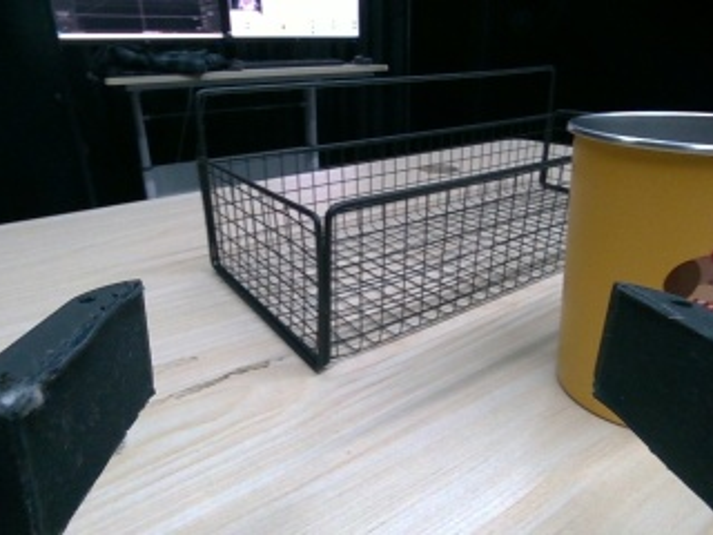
Given 7 centimeters, is the cup located at [689, 253] nearer the camera than that? Yes or no? -> no
Next: the point at [310, 103] or the point at [266, 348], which is closer to the camera? Use a full sentence. -> Between the point at [310, 103] and the point at [266, 348], the one more in the foreground is the point at [266, 348].
What's the distance between the point at [266, 348] and the cup located at [689, 253]? Use a full sentence. -> A straight line from the point at [266, 348] to the cup located at [689, 253] would be 18.1 centimeters long.
The point at [544, 259] is how far from the camera? Use a full sentence. -> Looking through the camera, the point at [544, 259] is about 35.0 centimeters away.
Compute the norm of the vector from the point at [544, 259] to the point at [310, 103]. Use a full sentence. -> The distance separating the point at [544, 259] and the point at [310, 103] is roughly 188.3 centimeters.
Checking: how far is the point at [471, 502] from my camera right now? Use a full sentence. -> Looking through the camera, the point at [471, 502] is about 16.2 centimeters away.
Check whether the distance from the camera to the point at [192, 157] is below 300 centimeters. Yes or no? -> yes
